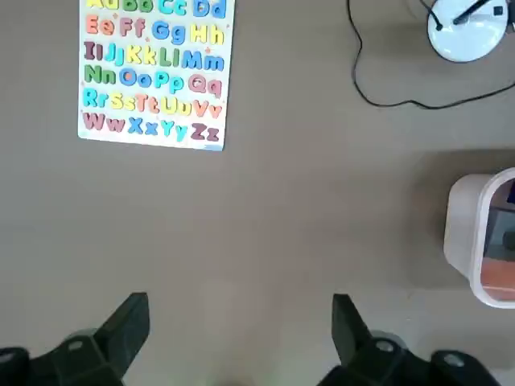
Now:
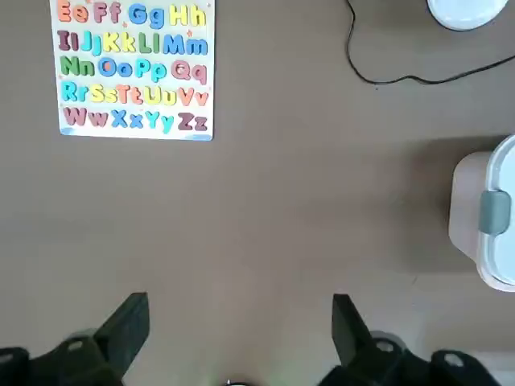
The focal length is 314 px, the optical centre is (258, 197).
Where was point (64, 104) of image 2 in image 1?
[84, 110]
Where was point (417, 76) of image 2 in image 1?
[417, 101]
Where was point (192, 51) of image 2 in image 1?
[209, 67]
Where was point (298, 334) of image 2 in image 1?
[294, 344]
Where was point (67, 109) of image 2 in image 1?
[87, 114]
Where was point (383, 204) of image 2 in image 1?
[382, 220]
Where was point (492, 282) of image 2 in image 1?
[484, 298]
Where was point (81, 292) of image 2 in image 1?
[84, 292]
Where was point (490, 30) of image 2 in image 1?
[485, 64]
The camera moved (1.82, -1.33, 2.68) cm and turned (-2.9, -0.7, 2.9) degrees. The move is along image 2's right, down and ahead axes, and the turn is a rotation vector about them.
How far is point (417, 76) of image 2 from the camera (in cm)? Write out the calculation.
In image 1: (417, 101)
Lens distortion: small
Without the rotation = (417, 101) rotated by (2.9, 0.7, -2.9) degrees = (419, 74)
Shift in x = 419 - 417 = 2 px, too small to triangulate
Depth ~ 56.5 cm
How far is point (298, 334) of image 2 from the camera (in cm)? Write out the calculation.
In image 1: (294, 344)
Lens distortion: small
Without the rotation = (294, 344) rotated by (2.9, 0.7, -2.9) degrees = (304, 323)
Shift in y = 323 - 334 = -11 px
Pixels from centre = 323 - 197 = 126 px
Depth = (focal length * move down - pixels from centre * move ahead) / shift = (314 * (-1.33) - 126 * 2.68) / (-11) = (-417.62 - 337.68) / (-11) = -755.3 / (-11) = 68.7 cm
